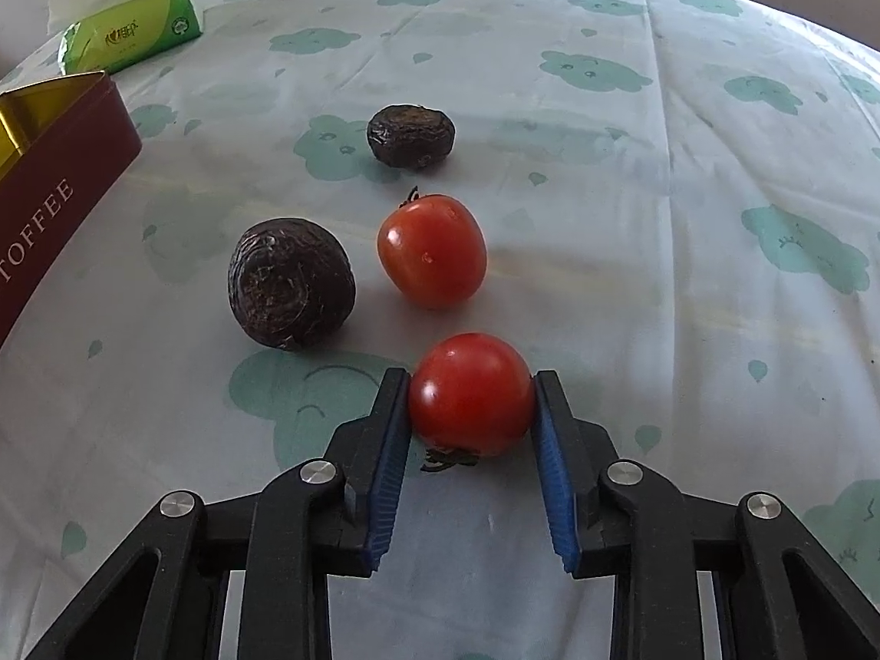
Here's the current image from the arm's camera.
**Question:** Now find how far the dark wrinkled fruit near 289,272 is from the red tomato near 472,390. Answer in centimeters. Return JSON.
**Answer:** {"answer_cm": 6.3}

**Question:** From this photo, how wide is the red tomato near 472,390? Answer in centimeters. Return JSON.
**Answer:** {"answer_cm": 3.0}

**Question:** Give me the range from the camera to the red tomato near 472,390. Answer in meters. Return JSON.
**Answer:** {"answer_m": 0.103}

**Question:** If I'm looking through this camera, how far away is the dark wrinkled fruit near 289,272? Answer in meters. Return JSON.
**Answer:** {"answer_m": 0.127}

